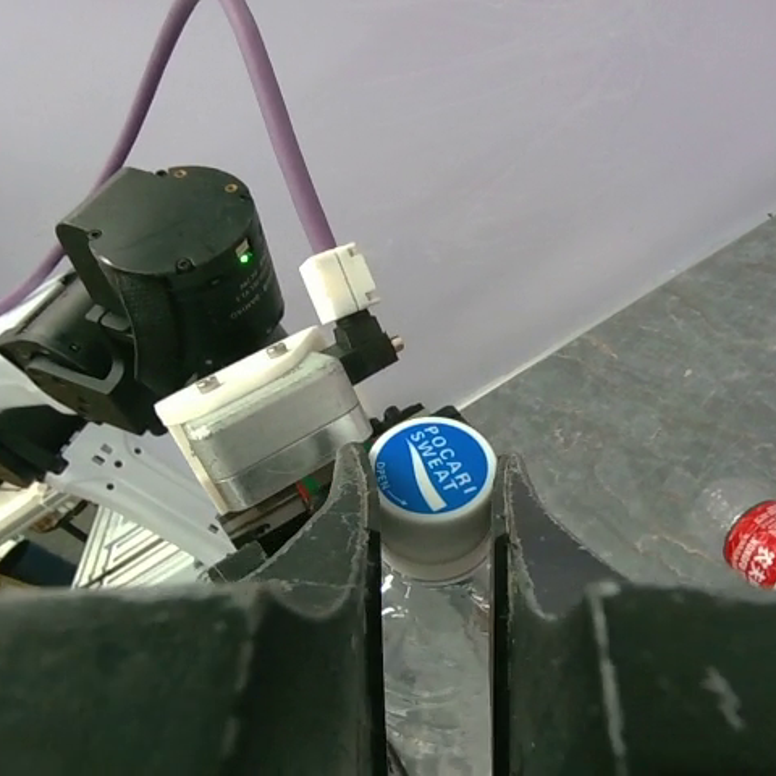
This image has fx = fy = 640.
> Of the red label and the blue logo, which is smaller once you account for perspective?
The blue logo.
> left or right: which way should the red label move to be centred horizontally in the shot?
Left.
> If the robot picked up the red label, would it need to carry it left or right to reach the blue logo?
Left.
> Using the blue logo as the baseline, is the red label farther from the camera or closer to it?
Farther.
